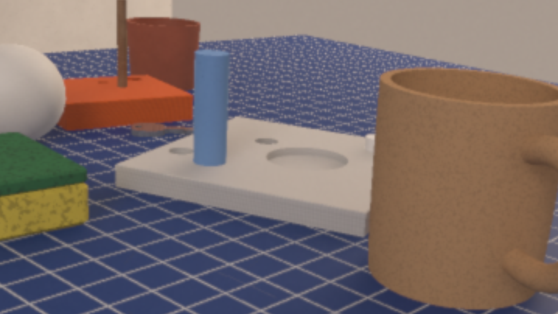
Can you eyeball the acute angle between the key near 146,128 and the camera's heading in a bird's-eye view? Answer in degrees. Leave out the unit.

83

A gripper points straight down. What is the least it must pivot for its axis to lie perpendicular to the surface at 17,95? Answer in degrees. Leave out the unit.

80

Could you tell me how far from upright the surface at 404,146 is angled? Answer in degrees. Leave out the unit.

0

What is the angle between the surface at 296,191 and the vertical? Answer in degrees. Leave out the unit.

88

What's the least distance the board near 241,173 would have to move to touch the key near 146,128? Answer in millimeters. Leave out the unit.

13

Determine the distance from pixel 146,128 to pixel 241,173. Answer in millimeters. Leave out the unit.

121

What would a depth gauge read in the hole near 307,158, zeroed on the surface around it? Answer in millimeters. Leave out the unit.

4

